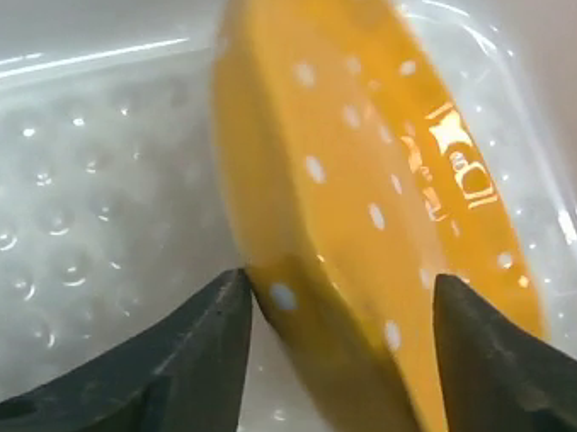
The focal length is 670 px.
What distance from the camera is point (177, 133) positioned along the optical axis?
25.8 centimetres

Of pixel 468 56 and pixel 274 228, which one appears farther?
pixel 468 56

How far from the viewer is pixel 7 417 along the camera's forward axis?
0.238 ft

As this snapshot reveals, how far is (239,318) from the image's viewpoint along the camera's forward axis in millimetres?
135

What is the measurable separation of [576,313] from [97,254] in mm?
212

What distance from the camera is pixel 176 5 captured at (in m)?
0.255

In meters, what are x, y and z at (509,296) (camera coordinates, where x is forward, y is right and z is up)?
(0.237, 0.080, -0.029)

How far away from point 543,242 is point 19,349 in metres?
0.224

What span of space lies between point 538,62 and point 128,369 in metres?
0.270

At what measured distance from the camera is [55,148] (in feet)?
0.794

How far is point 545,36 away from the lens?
11.60 inches

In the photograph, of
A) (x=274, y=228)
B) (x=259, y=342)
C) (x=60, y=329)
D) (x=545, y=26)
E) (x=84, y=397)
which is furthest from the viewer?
(x=545, y=26)

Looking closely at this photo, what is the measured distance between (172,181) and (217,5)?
0.071m

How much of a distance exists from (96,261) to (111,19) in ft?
0.287

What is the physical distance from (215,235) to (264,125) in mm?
120

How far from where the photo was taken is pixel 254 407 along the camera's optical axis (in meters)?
0.245

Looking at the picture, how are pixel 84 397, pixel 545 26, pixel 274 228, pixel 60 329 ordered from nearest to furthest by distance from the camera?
pixel 84 397
pixel 274 228
pixel 60 329
pixel 545 26

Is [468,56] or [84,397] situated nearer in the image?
[84,397]

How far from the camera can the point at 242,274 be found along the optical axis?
5.64 inches

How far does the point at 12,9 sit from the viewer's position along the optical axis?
224 millimetres

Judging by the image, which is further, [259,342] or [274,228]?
[259,342]

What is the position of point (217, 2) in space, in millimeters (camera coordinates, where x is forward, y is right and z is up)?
(262, -28, 83)

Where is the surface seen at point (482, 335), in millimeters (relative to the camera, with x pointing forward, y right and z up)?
(102, 30, -19)
